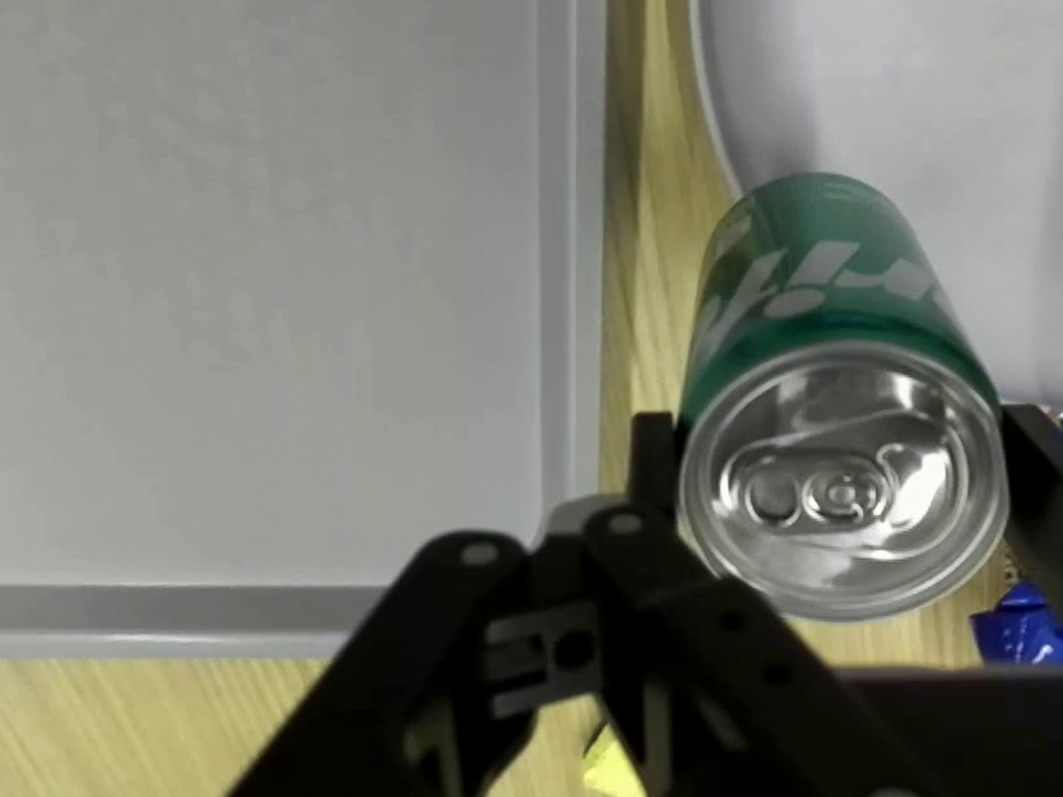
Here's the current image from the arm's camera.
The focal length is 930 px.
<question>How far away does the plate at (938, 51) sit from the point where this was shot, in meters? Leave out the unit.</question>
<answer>0.263</answer>
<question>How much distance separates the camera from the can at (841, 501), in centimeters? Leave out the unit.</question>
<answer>15.1</answer>
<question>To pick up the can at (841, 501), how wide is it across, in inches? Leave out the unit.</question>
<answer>2.0</answer>
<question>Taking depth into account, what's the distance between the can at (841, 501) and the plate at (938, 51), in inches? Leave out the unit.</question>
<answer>6.5</answer>
